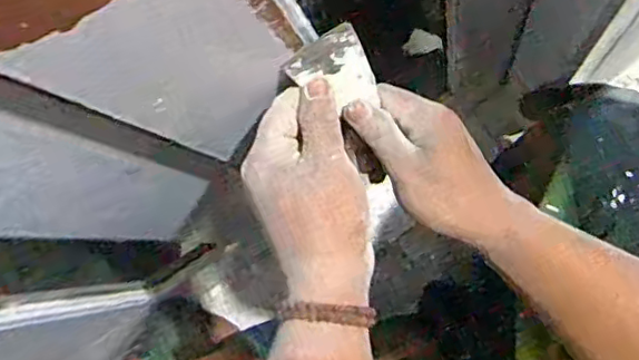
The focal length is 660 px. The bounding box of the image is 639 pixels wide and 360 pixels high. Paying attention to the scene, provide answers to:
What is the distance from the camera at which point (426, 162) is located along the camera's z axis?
41.5 cm

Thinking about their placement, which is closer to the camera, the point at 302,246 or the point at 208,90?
the point at 302,246

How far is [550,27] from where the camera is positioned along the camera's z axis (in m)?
0.56

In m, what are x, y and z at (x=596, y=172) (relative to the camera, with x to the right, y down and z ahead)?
(0.200, -0.004, 0.454)

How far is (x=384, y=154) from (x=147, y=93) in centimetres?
17.4

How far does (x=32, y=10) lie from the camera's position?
0.765 feet

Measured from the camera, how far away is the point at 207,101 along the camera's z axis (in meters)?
0.51

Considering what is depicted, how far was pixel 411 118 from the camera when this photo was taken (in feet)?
1.40

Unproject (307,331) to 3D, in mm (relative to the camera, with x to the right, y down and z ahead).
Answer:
(-3, 78, 371)

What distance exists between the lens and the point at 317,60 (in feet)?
1.31

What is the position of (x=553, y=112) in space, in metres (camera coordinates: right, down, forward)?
(0.184, -0.052, 0.495)

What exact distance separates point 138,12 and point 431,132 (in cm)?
21.2

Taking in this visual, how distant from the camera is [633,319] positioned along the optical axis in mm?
368

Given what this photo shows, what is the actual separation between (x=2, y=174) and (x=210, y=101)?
6.92 inches

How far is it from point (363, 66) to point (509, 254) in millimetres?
148

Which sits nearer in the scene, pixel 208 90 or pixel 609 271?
pixel 609 271

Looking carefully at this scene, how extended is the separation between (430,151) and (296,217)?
0.323 ft

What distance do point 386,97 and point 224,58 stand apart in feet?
0.45

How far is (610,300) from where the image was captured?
1.230 ft

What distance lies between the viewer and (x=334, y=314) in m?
0.38
